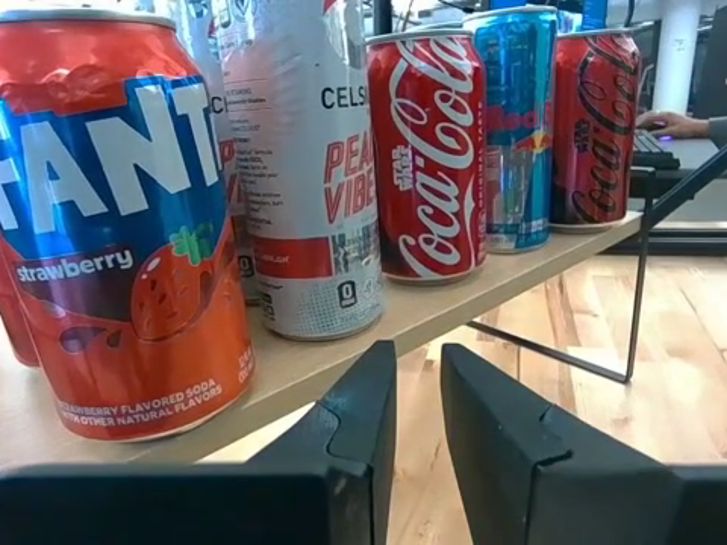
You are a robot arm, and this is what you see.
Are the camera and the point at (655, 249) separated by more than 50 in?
No.
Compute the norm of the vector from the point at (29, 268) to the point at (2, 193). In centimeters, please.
Approx. 2.1 cm.
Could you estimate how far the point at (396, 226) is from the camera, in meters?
Approx. 0.245 m.
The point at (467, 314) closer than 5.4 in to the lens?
No.
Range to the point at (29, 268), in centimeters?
Approx. 13.5 cm.
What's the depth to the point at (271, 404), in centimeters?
Approx. 17.4 cm.
